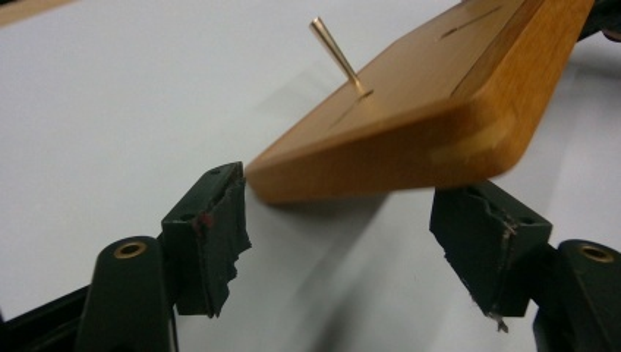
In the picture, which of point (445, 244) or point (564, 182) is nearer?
point (445, 244)

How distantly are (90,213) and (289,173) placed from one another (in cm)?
10.6

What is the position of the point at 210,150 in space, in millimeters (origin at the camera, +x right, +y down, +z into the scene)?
(-58, -15, 185)

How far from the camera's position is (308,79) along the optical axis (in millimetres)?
229

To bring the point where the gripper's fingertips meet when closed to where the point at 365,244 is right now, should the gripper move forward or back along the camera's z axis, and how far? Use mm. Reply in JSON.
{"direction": "forward", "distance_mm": 39}

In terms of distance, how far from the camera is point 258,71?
23.3 centimetres

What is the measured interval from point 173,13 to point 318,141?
249 mm

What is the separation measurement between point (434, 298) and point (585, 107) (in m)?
0.19

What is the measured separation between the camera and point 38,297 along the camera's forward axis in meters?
0.13

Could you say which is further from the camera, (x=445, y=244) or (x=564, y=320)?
(x=445, y=244)

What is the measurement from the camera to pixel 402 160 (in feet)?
0.29

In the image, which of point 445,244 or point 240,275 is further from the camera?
point 240,275

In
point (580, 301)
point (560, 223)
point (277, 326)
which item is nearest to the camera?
point (580, 301)

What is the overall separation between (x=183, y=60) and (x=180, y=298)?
21.1cm

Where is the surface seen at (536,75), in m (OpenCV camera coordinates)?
(0.062, -0.028, 0.087)

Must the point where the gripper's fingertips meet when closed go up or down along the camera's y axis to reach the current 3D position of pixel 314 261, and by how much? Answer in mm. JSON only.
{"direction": "down", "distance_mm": 32}

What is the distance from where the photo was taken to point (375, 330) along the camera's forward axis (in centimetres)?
12.8

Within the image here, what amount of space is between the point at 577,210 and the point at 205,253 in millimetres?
191

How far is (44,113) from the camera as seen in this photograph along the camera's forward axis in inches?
7.84

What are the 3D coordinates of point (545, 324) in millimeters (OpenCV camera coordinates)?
(49, 31, 65)

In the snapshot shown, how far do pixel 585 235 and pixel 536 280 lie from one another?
4.95 inches

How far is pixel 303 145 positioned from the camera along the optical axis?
0.12 m

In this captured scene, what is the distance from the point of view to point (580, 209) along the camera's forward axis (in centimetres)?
16.8

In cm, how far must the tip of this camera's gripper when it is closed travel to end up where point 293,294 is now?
5.2

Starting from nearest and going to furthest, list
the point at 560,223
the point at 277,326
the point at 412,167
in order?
1. the point at 412,167
2. the point at 277,326
3. the point at 560,223

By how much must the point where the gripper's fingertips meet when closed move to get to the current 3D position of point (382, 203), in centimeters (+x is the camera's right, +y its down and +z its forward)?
(2.8, 0.7, 5.3)

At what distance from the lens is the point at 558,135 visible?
20.2 cm
